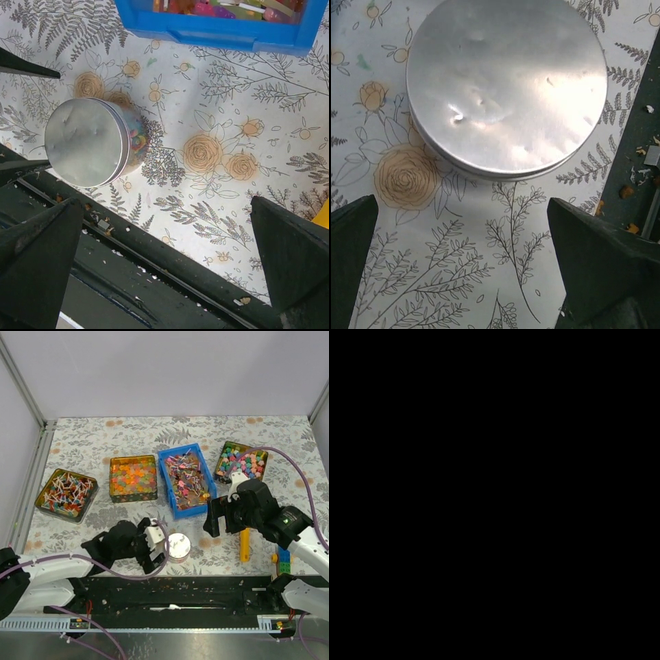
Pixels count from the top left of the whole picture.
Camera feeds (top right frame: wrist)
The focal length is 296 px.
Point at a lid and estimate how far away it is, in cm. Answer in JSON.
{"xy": [506, 86], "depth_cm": 11.7}
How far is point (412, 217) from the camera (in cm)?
17.8
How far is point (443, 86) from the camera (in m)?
0.118
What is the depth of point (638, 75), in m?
0.185
